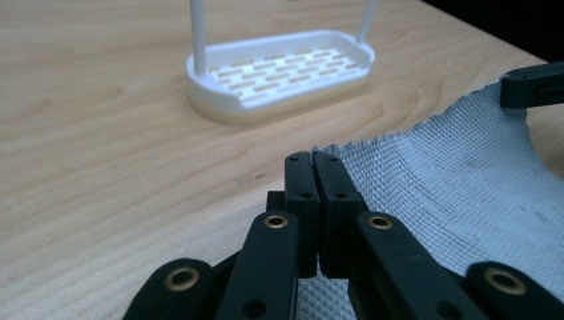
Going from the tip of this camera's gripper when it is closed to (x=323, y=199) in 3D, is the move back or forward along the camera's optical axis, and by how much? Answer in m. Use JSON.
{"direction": "back", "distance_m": 0.030}

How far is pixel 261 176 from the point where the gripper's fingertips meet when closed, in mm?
64

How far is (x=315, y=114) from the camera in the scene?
0.738 feet

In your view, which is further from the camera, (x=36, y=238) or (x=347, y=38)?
(x=347, y=38)

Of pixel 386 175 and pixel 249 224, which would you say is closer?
pixel 249 224

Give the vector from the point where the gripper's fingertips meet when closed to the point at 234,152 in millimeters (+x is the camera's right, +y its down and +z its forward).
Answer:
(-40, -12, 70)

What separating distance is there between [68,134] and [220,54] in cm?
11.7

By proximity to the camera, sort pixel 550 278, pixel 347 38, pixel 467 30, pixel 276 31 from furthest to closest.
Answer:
pixel 467 30 → pixel 276 31 → pixel 347 38 → pixel 550 278

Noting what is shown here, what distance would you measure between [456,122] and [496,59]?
0.810 ft

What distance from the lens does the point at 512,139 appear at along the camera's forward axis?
0.690 feet

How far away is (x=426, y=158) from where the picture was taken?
0.657 ft

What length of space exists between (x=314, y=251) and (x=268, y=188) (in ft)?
0.282

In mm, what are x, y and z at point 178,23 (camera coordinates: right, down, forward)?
(-104, -138, 289)

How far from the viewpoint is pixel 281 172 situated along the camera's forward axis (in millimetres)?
179

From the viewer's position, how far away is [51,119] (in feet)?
0.577

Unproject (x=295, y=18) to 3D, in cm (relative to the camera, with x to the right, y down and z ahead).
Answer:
(1.7, -17.3, 35.1)

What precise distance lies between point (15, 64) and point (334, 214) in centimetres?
25.3

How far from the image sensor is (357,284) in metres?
0.077

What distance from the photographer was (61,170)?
0.154 m

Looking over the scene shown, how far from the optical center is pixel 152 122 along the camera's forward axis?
0.189m

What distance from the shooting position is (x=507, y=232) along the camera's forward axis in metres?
0.175

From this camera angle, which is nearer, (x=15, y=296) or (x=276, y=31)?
(x=15, y=296)

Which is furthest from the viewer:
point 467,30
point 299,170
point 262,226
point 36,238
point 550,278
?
point 467,30

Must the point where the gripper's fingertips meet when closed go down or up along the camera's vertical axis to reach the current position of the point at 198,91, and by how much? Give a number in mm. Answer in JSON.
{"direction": "up", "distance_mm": 52}

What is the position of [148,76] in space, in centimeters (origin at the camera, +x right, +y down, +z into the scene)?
(-10.3, -6.4, 22.1)

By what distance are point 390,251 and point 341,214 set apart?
1.9 cm
